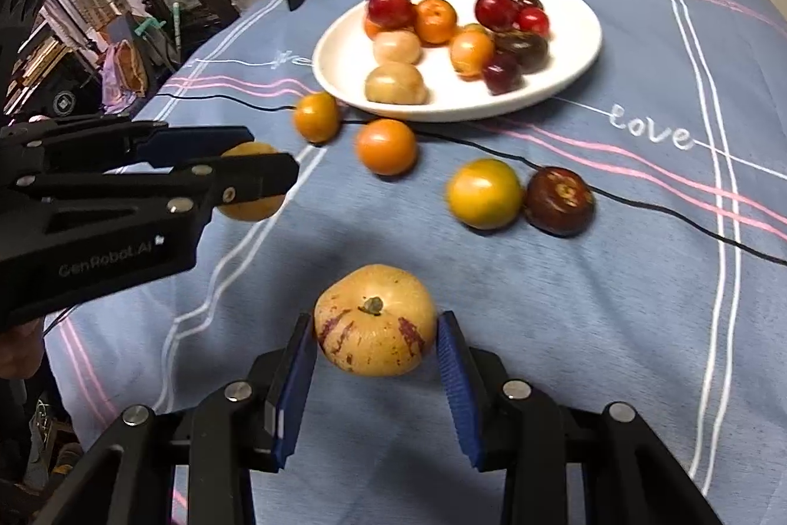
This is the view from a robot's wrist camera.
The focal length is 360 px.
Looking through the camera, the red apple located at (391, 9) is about 10.2 inches away.
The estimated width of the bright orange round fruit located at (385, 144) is 1.6 inches.
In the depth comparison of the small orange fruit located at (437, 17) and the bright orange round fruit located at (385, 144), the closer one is the bright orange round fruit.
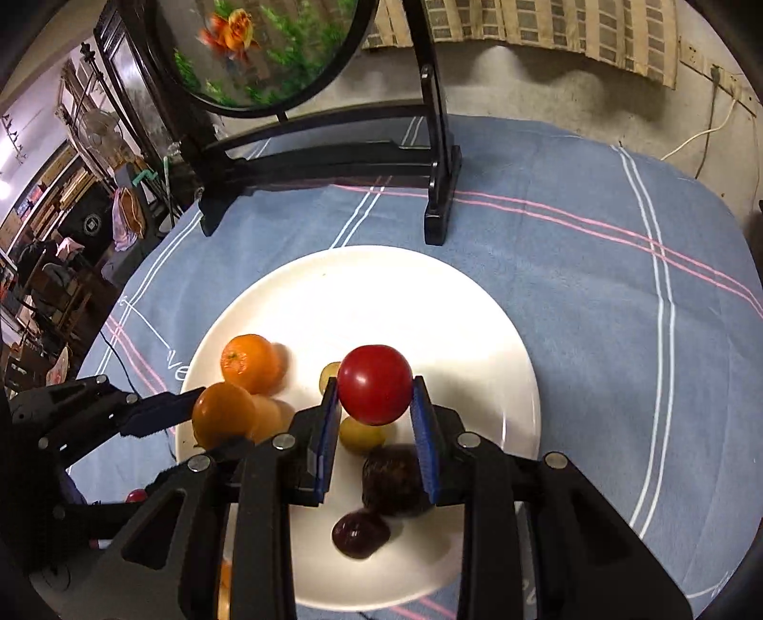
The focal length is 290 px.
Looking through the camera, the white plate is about 9.1 inches away.
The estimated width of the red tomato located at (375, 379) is 1.1 inches.
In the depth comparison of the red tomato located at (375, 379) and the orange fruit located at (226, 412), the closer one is the red tomato.
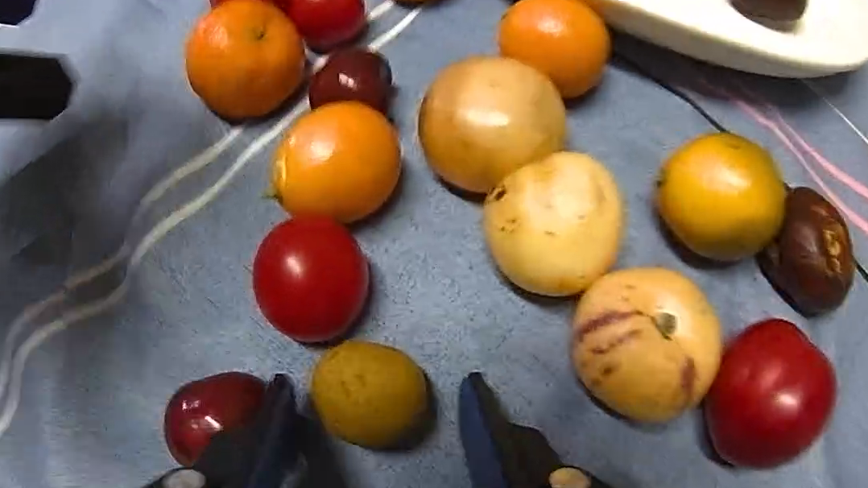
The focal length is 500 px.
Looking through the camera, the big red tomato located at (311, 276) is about 4.8 inches away.
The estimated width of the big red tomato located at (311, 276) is 1.2 inches.
